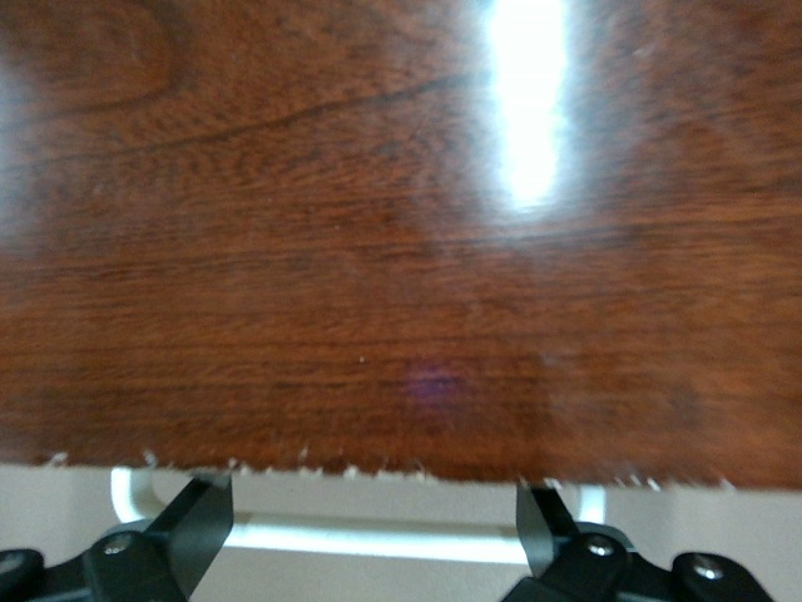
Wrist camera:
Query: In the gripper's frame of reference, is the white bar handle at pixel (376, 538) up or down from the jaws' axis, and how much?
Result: 0.025m down
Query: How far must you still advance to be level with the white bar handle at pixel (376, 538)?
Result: 0.012m
